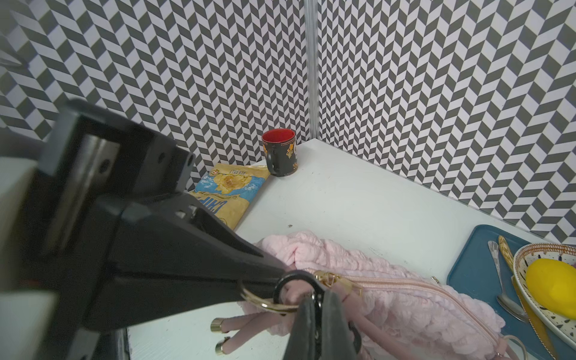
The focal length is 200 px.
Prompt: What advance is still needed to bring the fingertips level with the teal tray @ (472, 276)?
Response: 19.3 centimetres

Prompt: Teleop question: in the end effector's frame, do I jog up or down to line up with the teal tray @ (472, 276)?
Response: Down

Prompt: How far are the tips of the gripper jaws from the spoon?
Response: 40.5 centimetres

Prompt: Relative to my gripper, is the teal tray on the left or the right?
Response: Right

